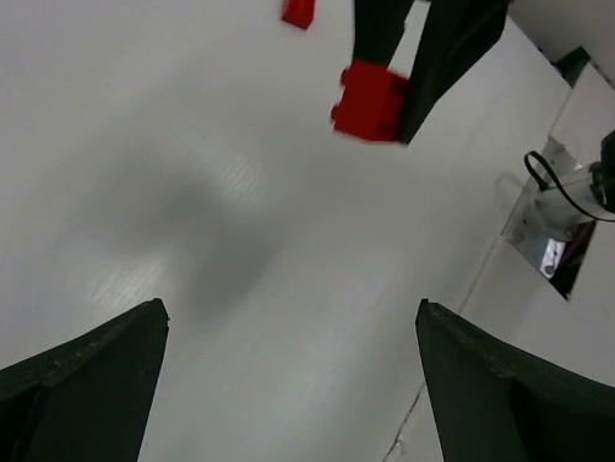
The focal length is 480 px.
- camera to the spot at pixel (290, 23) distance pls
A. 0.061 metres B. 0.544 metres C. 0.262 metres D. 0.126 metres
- B.
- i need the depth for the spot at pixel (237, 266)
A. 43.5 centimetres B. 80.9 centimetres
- A.
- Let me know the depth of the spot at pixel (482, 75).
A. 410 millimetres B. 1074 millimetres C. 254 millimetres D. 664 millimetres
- D.
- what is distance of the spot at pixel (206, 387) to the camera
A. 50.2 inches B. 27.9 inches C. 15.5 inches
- C.
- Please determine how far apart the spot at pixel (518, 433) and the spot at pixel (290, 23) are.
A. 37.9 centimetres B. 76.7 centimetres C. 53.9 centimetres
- C.
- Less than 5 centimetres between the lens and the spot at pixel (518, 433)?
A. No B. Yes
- A.
